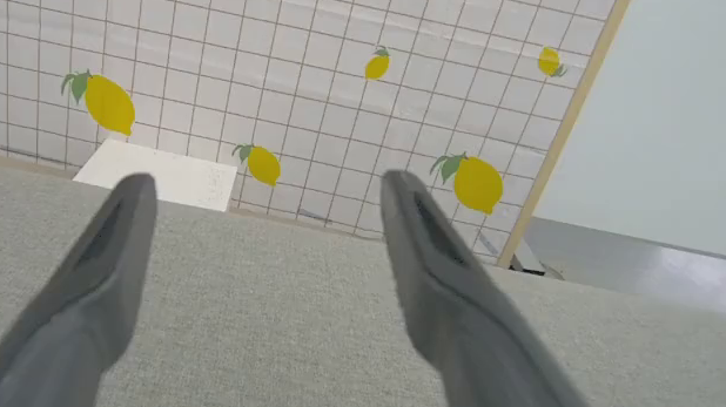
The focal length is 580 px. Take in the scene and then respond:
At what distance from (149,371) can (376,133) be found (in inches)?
27.13

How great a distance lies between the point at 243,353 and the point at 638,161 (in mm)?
1089

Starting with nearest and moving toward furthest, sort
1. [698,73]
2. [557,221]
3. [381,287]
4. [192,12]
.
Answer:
[381,287]
[192,12]
[698,73]
[557,221]

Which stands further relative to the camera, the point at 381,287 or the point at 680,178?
the point at 680,178

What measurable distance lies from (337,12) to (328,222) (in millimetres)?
350

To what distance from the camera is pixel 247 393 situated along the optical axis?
0.867ft

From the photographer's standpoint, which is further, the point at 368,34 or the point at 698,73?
the point at 698,73

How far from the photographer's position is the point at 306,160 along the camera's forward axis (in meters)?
0.924

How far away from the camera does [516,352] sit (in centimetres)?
7.8

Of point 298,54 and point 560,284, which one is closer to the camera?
point 560,284

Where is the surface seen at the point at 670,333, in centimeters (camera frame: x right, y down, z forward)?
(19.8, 8.4, 42.8)

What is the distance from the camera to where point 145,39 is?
79.7cm

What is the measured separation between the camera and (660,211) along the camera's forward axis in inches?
49.67

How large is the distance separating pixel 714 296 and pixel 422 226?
1482 mm

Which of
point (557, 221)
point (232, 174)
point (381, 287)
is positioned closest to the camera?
point (381, 287)

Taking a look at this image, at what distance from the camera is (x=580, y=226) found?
1267mm

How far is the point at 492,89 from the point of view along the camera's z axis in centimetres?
88.9

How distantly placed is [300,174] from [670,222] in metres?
0.782

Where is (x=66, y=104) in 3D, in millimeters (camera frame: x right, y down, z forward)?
(-468, -156, 838)

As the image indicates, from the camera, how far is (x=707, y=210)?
127.0 cm

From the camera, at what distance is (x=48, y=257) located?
0.995ft

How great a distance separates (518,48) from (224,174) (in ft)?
1.544

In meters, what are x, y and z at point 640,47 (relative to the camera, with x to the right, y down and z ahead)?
(0.475, -0.275, 1.082)
